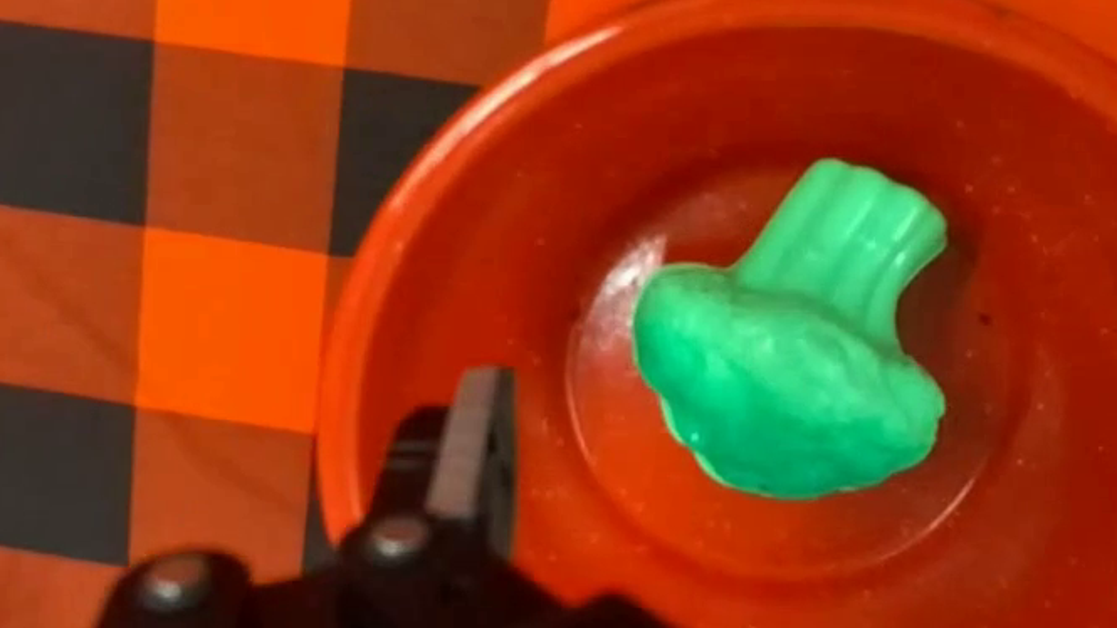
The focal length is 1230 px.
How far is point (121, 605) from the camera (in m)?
0.105
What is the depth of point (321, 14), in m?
0.251
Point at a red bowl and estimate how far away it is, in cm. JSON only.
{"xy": [1006, 576], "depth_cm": 24.3}
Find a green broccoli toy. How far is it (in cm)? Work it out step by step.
Position in the image: (783, 375)
Edge pixels: (681, 439), (907, 285)
Size in the image = √((907 - 681)² + (439 - 285)²) = 273 px
Physical size ≈ 4.9 cm
Distance from the camera = focal length · physical size / size in the image = 1230 · 4.9 / 273 = 22.1 cm
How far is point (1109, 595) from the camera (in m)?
0.224
